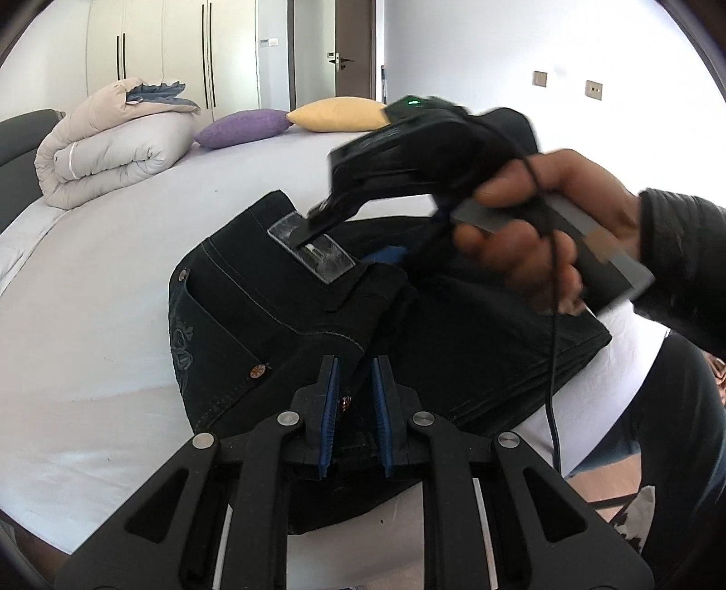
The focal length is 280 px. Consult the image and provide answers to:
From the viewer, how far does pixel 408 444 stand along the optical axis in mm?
74

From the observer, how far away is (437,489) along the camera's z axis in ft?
0.174

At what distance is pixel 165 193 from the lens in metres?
0.597

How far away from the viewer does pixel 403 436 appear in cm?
7.6

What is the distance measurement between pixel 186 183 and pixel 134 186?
0.359 metres

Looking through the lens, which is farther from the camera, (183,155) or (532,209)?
(183,155)

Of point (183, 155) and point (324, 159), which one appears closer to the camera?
point (324, 159)

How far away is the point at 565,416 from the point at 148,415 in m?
0.384

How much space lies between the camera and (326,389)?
9.7 cm

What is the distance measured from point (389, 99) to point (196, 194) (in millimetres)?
2846

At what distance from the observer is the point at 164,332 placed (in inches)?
9.95

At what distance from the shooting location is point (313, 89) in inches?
100.86

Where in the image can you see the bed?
[114,272]

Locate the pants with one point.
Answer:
(291, 318)

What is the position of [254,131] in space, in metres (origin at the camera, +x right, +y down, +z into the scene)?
(-0.470, -0.754, 1.023)

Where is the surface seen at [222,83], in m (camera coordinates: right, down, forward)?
(-1.244, -1.969, 1.737)

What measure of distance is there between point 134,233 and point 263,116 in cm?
92.5

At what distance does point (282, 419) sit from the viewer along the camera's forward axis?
78 mm

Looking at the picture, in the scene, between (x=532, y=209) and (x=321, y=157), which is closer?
(x=532, y=209)
